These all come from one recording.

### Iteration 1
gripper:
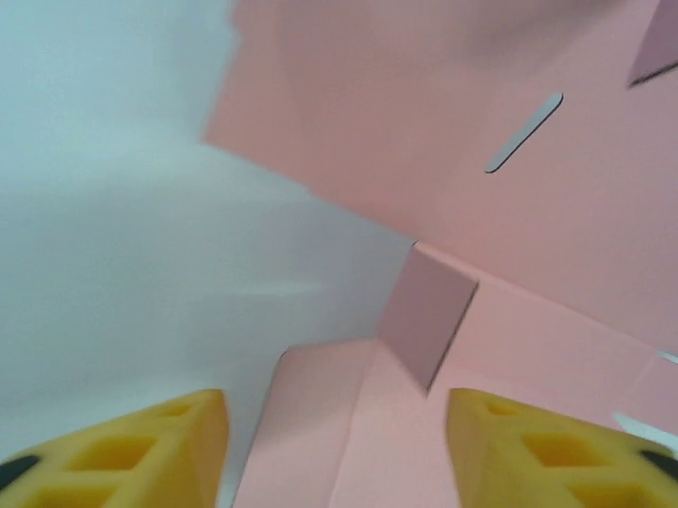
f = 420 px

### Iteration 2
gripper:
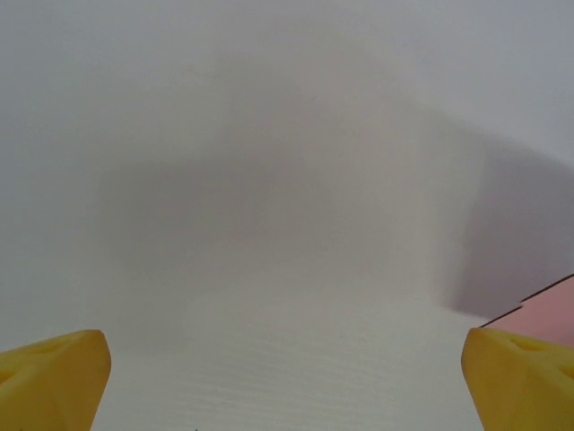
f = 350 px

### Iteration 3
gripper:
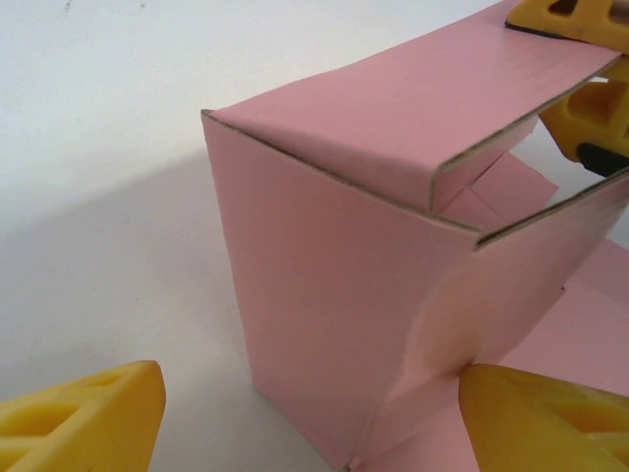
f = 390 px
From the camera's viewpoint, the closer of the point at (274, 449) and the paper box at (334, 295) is the paper box at (334, 295).
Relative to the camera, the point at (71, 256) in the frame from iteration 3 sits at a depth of 13.9 cm.
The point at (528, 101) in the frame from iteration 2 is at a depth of 25.0 cm.
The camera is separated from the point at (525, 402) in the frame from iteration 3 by 6.9 cm.
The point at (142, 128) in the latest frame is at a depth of 17.9 cm.
